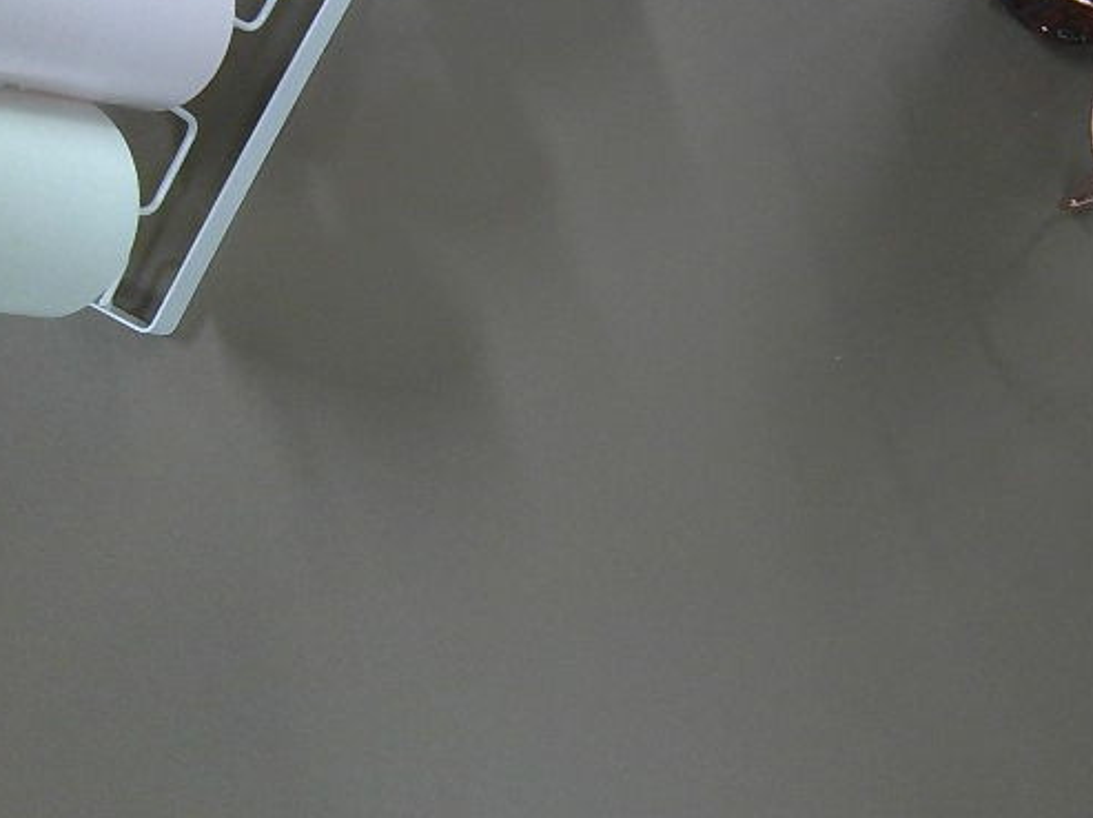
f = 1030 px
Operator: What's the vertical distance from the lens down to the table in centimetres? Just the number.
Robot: 39.5
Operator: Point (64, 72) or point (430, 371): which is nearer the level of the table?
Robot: point (430, 371)
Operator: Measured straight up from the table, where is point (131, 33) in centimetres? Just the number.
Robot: 11.0
